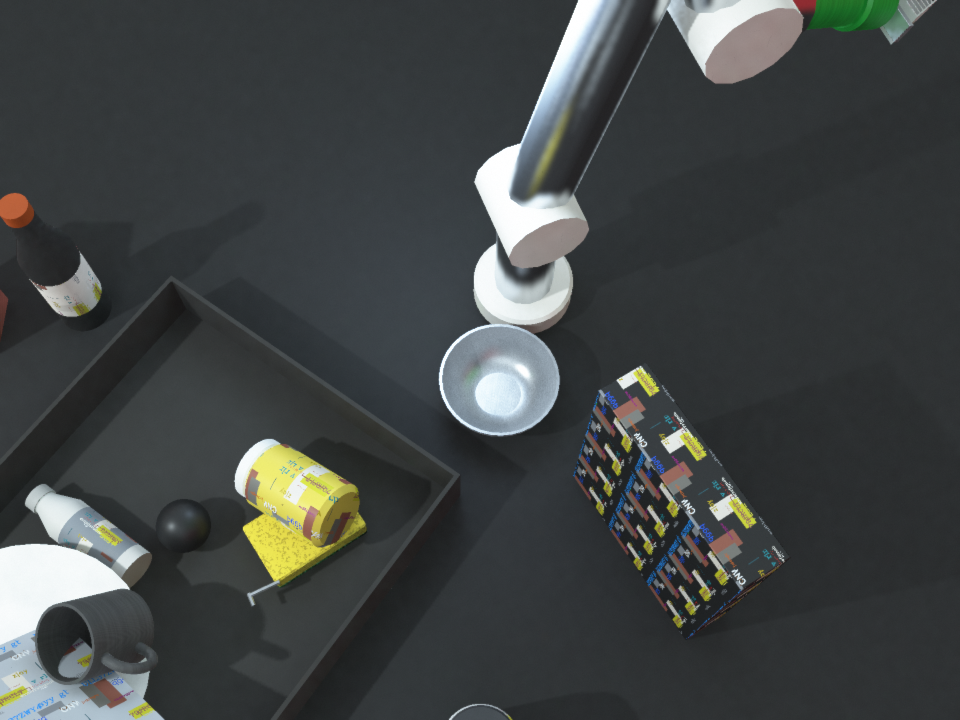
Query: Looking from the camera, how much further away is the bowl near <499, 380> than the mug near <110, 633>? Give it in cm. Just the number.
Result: 25.0
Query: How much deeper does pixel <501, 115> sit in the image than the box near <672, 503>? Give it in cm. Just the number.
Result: 45.0
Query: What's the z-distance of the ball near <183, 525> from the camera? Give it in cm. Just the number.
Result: 114.8
